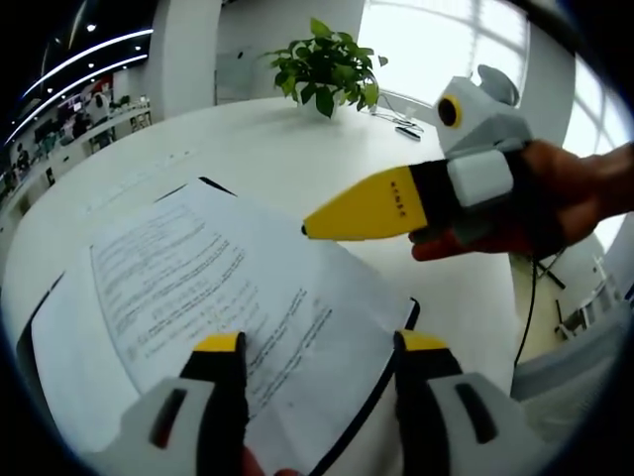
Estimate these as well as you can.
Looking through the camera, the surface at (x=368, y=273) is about 174 mm away.
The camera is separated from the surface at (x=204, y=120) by 556 mm.
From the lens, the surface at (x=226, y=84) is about 2352 mm away.
